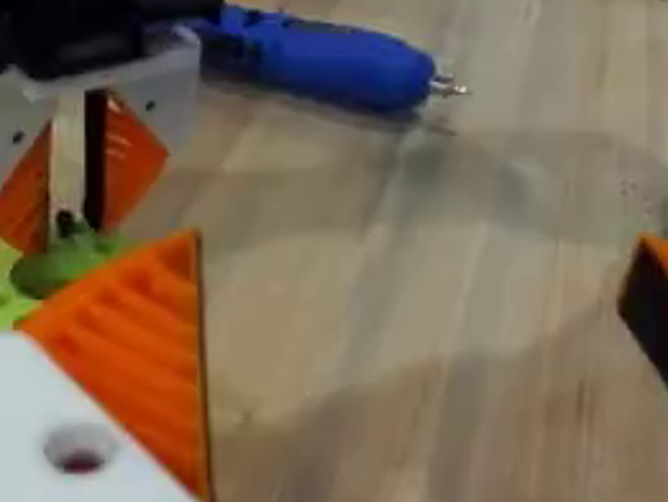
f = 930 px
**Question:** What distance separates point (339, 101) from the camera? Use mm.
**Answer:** 572 mm

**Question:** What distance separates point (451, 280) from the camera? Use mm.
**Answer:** 461 mm

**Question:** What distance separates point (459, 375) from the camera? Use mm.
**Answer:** 411 mm

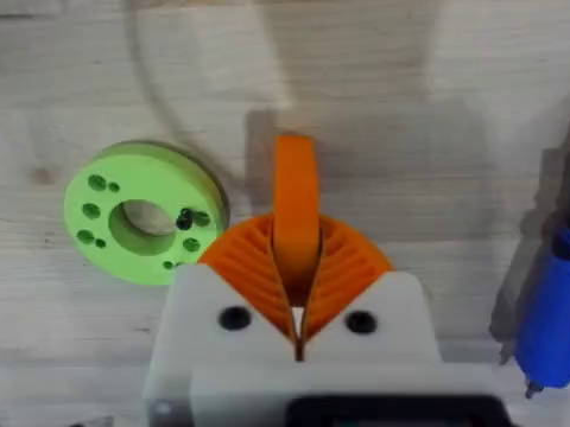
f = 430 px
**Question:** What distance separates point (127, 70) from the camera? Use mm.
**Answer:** 217 mm

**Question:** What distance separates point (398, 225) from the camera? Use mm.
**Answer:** 261 mm

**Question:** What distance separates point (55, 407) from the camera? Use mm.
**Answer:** 367 mm

